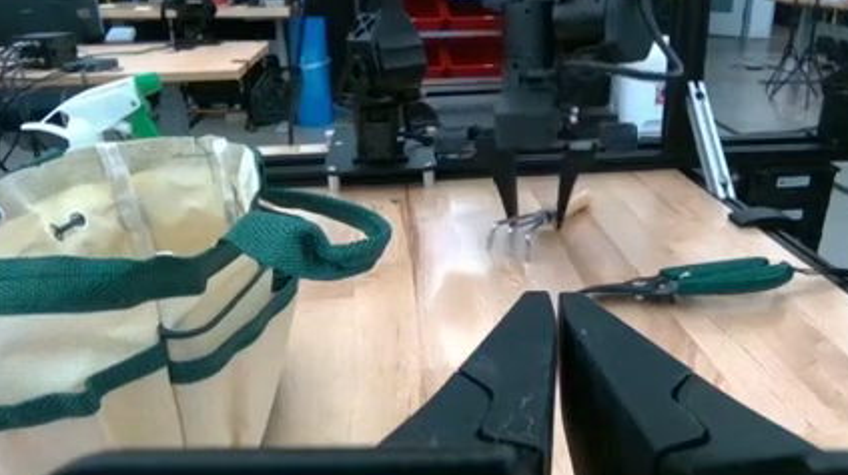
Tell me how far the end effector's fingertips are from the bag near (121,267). Distance is 7.0 inches.
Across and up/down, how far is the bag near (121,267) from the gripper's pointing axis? Move the gripper 5.5 inches to the left and 1.4 inches down.
